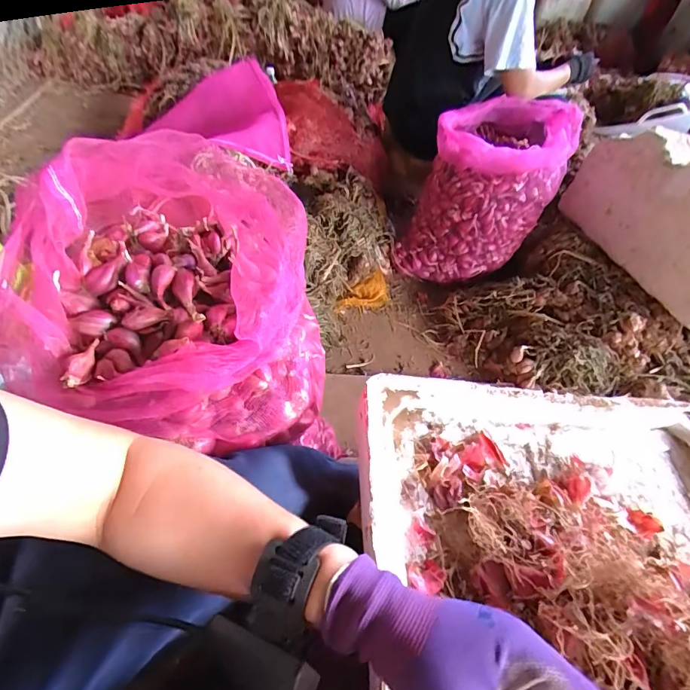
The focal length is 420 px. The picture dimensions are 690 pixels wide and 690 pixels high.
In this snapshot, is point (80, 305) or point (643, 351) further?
point (643, 351)

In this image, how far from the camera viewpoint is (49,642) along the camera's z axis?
0.306 metres

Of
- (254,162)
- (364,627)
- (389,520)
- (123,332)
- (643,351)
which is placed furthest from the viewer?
(254,162)

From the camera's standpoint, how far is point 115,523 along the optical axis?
0.925 feet

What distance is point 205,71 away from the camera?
53.19 inches

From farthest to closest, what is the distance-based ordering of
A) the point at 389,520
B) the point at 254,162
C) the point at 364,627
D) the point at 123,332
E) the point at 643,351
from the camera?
the point at 254,162, the point at 643,351, the point at 123,332, the point at 389,520, the point at 364,627

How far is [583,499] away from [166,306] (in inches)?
18.15

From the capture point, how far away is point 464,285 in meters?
1.249

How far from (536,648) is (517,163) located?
105.9cm

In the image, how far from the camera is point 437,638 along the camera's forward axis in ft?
0.715

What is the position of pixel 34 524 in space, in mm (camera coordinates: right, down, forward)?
(-195, 113, 264)

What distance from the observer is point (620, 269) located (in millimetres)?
1099

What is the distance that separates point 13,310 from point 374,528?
370mm

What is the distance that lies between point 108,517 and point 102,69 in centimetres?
192.1

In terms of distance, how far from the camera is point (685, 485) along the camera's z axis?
0.461m

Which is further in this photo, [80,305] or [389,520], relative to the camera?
[80,305]

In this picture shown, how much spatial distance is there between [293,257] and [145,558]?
0.908ft

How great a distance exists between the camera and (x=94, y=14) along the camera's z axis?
1734mm

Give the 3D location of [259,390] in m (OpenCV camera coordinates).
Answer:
(-0.089, 0.047, 0.436)

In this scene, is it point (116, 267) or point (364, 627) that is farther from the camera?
point (116, 267)

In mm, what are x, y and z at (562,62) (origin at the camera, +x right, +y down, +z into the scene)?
(678, -880, 1311)

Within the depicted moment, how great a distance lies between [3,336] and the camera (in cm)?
37.9

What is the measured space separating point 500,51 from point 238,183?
2.648 feet
